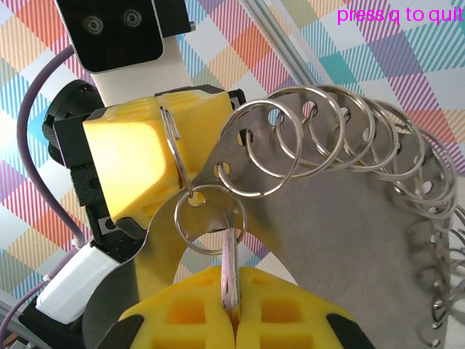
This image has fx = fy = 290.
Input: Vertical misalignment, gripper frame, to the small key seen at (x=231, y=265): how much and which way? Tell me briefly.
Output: Roughly 1.7 centimeters up.
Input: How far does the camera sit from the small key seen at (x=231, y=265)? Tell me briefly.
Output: Looks like 7.6 centimeters.
